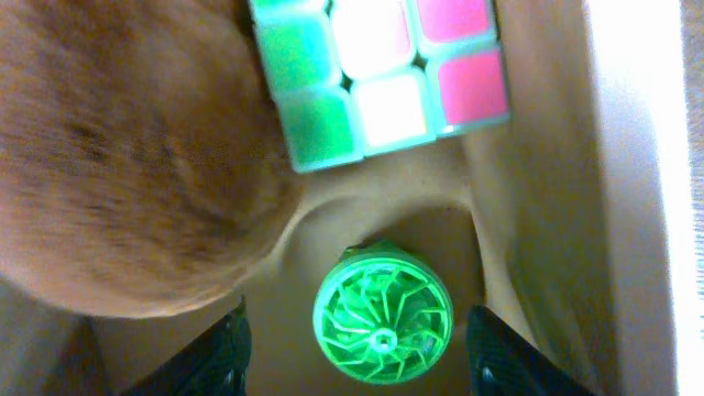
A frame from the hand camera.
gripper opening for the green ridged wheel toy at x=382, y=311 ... 5 centimetres
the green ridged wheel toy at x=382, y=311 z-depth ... 13 centimetres
